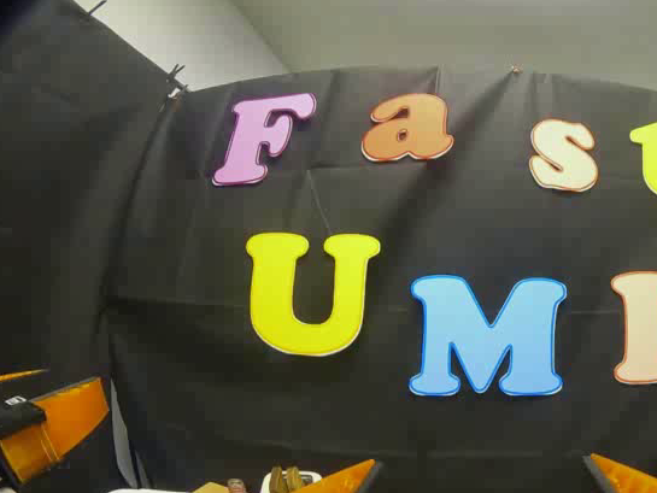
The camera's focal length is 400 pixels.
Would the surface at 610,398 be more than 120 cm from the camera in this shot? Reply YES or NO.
NO
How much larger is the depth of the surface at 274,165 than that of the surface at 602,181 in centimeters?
25.7 cm
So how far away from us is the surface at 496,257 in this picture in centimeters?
79.6 cm
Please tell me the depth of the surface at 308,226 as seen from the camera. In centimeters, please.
94.7 cm
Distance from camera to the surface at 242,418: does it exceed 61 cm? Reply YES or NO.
YES
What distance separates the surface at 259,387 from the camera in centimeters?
88.4 cm
